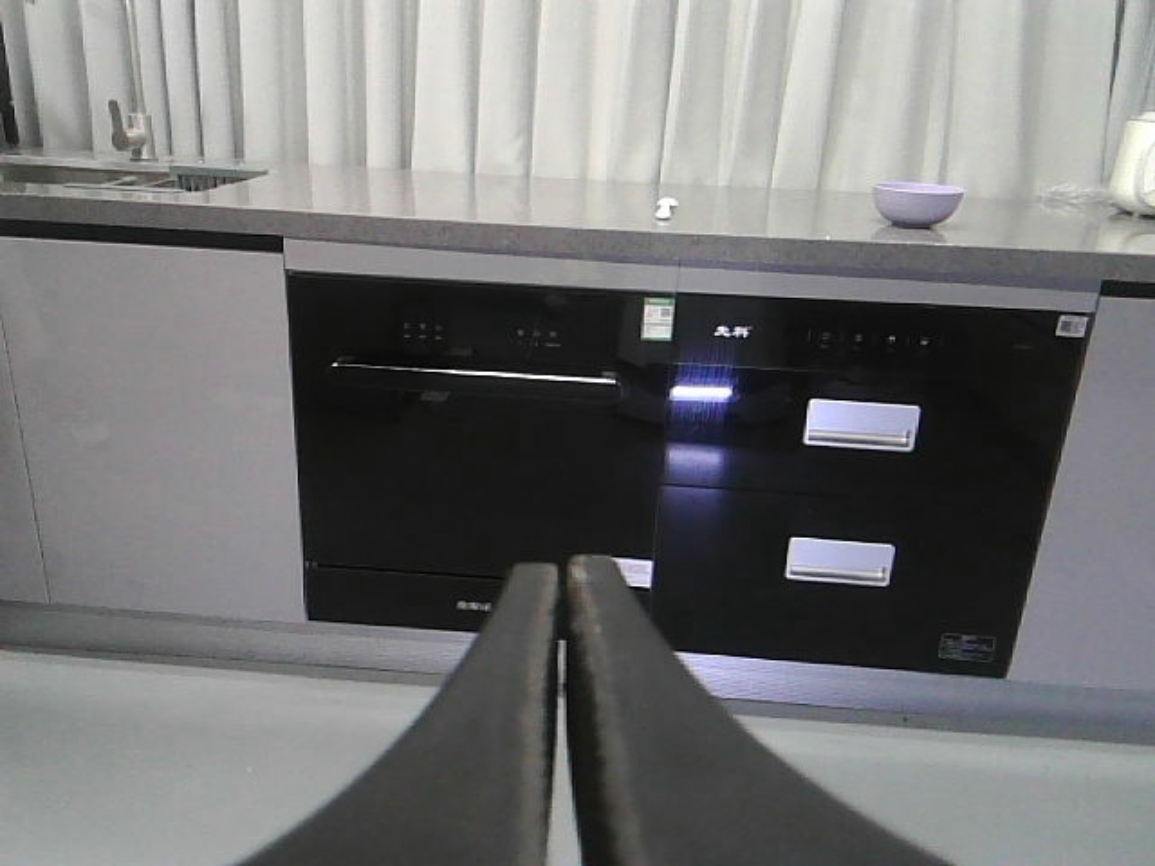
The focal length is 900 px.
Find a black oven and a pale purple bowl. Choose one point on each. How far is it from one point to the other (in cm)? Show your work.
Black oven: pixel (479, 423), depth ≈ 138.3 cm
Pale purple bowl: pixel (912, 206), depth ≈ 136.2 cm
Gap across the image ≈ 73.1 cm
Depth gap = 138.3 − 136.2 = 2.1 cm
Distance = √(gap across the image² + depth gap²) = √(73.1² + 2.1²) = 73.1 cm
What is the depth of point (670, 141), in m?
1.778
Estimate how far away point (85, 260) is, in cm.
134.7
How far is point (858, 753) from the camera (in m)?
1.488
